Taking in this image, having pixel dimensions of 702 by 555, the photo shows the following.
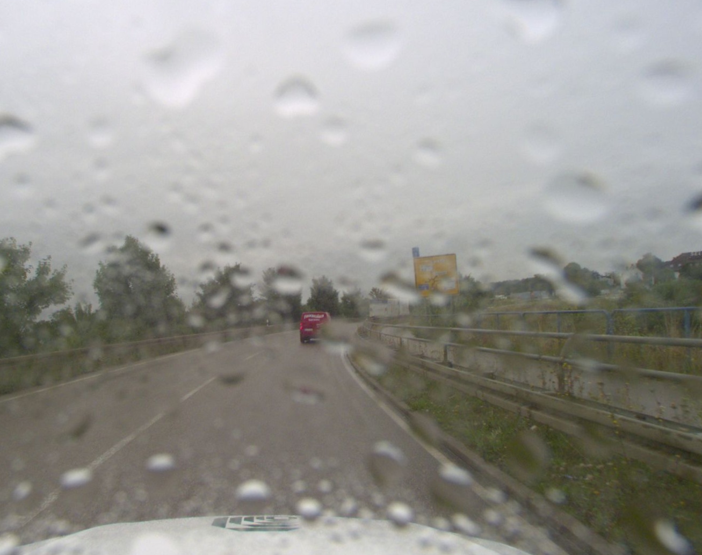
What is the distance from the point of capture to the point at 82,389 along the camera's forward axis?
10652 mm

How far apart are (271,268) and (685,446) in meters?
65.6

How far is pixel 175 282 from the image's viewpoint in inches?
1258

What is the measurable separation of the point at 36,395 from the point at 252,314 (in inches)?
1561

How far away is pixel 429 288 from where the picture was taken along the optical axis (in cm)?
5032

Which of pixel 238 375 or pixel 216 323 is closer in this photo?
pixel 238 375

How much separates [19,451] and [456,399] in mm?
6166

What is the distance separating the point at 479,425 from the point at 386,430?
1.20 metres

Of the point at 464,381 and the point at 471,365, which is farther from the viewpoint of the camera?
the point at 471,365

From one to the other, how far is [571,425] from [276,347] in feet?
75.4

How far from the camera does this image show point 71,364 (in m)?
13.4

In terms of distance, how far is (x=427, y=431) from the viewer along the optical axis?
7.24 metres

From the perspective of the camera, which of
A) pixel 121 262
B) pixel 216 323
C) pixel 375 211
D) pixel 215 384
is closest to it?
pixel 215 384

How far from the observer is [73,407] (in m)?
8.24

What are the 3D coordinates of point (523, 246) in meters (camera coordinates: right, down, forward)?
(14.22, -2.53, 49.26)

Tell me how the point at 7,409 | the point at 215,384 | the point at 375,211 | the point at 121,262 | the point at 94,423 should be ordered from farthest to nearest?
the point at 375,211
the point at 121,262
the point at 215,384
the point at 7,409
the point at 94,423

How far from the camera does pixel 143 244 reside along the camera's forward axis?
31.0 m

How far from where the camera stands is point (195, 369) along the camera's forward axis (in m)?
15.2

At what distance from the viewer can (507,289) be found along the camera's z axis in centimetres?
4927

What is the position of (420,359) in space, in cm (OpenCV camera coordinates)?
(139, 174, 1159)

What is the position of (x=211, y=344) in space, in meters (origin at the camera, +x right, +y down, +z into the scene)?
(-8.48, 3.95, 30.37)

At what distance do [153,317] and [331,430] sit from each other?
83.6 ft

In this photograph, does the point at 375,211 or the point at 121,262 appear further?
the point at 375,211
